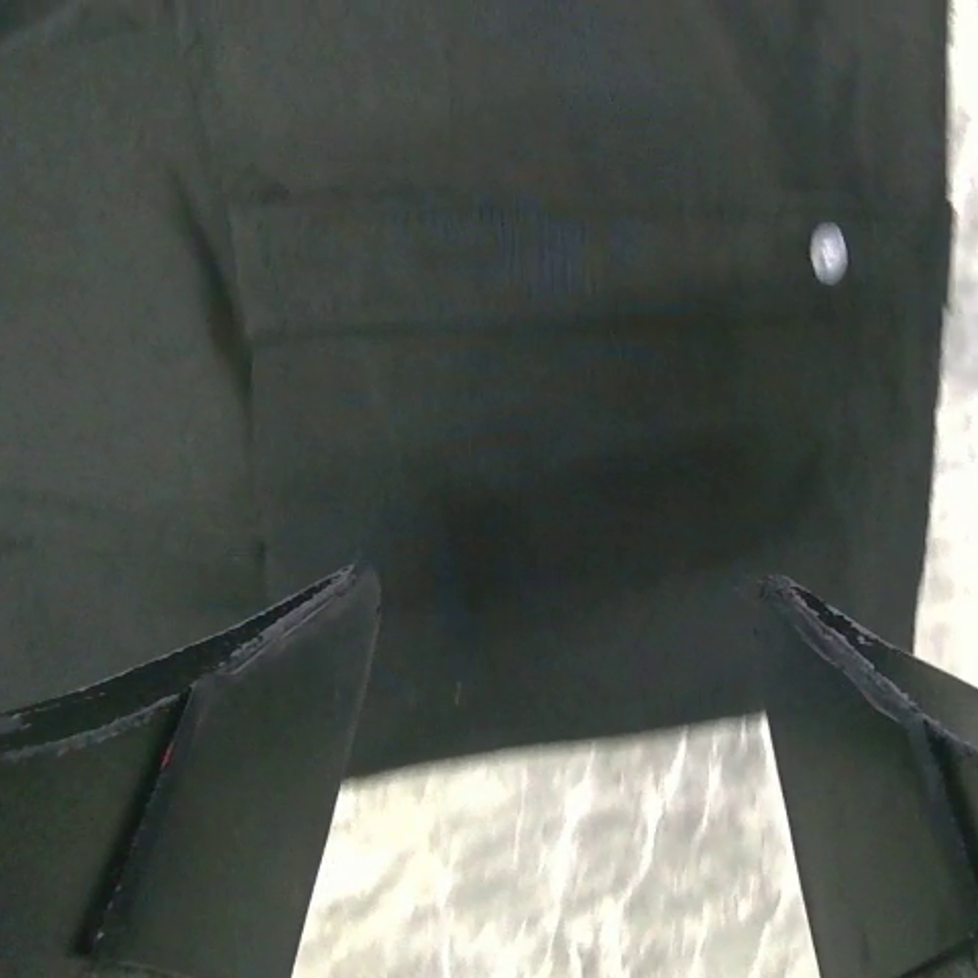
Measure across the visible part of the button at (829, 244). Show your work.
Physical size ≈ 1.8 cm
Endpoints: (829, 223), (829, 284)
Size in pixels = 284 - 223 = 61 px
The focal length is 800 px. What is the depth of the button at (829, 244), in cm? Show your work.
Distance from the camera = focal length × physical size / size in pixels = 800 × 1.8 / 61 = 23.6 cm
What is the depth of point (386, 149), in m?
0.20
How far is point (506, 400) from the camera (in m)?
0.22
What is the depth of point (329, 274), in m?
0.20
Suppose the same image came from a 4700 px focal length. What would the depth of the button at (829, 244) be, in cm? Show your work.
Distance from the camera = focal length × physical size / size in pixels = 4700 × 1.8 / 61 = 138.7 cm
